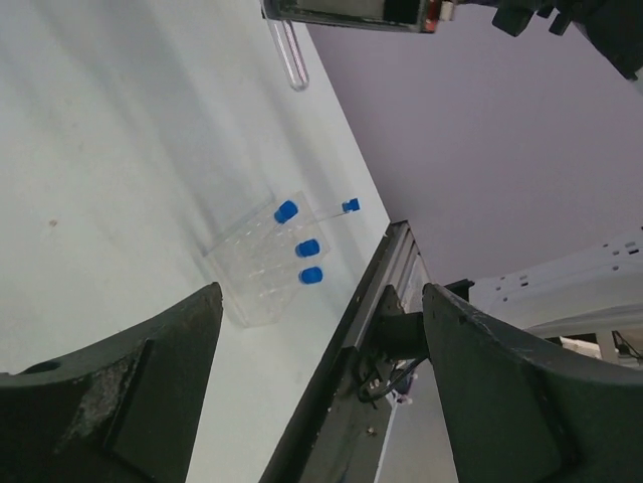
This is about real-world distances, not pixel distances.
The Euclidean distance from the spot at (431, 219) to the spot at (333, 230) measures 325 millimetres.
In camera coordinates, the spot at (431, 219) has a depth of 784 millimetres.
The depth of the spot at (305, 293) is 441 millimetres.
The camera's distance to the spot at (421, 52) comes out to 646 millimetres.
